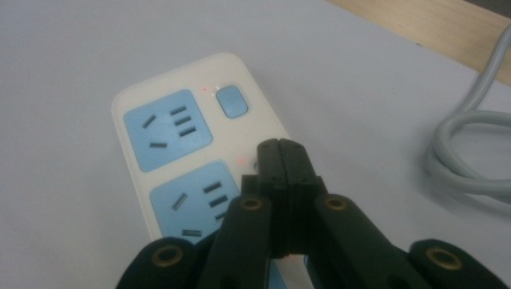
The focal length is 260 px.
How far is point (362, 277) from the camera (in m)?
0.047
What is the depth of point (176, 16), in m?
0.195
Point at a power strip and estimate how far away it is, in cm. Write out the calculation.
Position in the image: (195, 118)
Edge pixels: (131, 176), (279, 120)
Size in the image = sqrt((279 - 131)^2 + (176 - 120)^2) = 158 px
Physical size: about 7.0 cm
Distance = focal length * physical size / size in the image = 260 * 7.0 / 158 = 11.5 cm
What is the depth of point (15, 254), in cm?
12.8
